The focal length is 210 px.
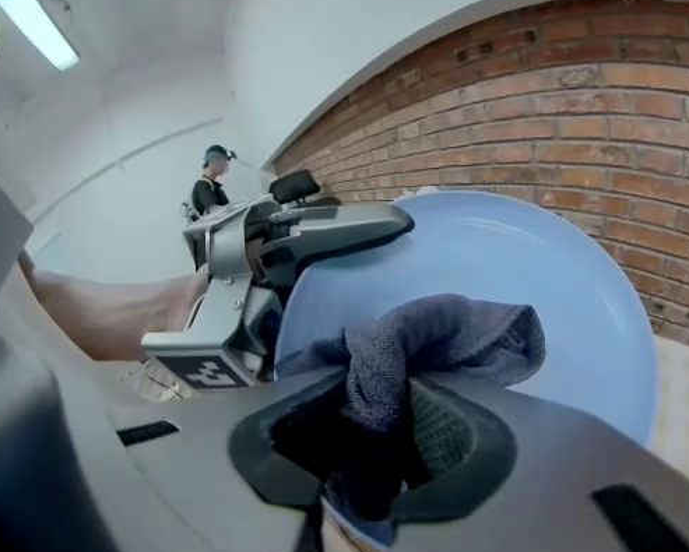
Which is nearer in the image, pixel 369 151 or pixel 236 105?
pixel 369 151

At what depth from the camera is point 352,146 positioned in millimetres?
990

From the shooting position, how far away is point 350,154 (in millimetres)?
1044

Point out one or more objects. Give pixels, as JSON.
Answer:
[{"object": "plate", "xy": [554, 291]}, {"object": "cloth", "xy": [412, 354]}]

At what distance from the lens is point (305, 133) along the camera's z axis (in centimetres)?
135.8

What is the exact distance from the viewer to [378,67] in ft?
1.72

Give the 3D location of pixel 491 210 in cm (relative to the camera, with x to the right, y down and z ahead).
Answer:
(13.1, -5.8, 15.7)

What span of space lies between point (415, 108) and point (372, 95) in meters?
0.25

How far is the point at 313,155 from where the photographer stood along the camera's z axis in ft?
4.60

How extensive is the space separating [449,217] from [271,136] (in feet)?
5.76

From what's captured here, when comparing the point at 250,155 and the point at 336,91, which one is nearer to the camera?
the point at 336,91

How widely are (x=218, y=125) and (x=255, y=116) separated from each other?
77.1 cm

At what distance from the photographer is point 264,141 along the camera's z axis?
1607mm

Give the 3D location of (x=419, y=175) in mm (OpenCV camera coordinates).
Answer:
(289, -393, 734)

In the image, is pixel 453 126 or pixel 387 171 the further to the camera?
pixel 387 171

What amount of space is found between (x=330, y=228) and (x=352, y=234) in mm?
15

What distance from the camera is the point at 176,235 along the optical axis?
2047 mm

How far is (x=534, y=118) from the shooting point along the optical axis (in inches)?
12.33
